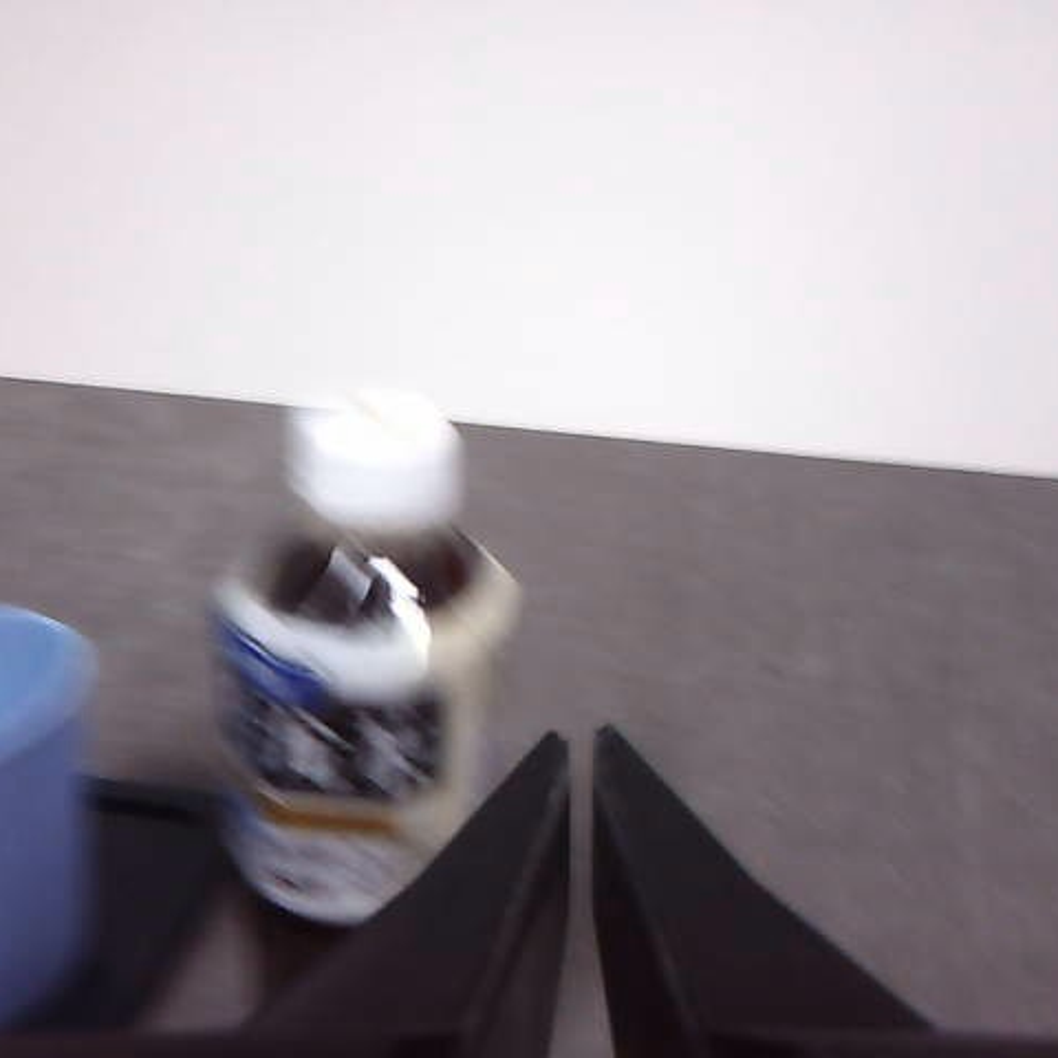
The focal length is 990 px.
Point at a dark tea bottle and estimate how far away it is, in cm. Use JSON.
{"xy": [355, 664], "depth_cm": 19.3}
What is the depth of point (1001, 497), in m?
0.695
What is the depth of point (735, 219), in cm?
67.3
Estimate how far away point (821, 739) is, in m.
0.443
